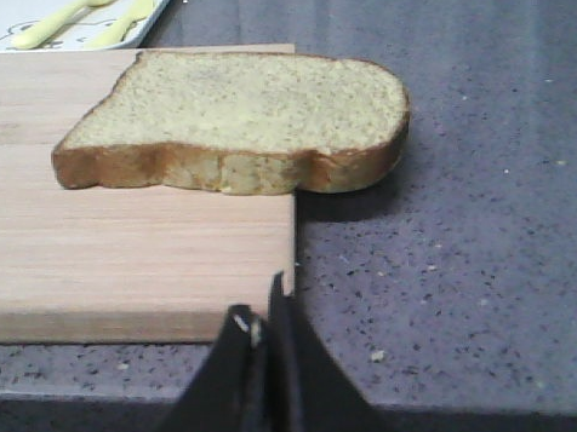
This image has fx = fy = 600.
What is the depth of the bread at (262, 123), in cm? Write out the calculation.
True span ≈ 14.3 cm
Opposite edges: (79, 121), (408, 125)
Span in the image = √((408 − 79)² + (125 − 121)²) = 329 px
Depth = focal length × true span / span in the image = 600 × 14.3 / 329 = 26.1 cm
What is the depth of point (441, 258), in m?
0.224
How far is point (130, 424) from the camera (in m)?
0.180
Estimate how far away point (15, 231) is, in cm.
22.5
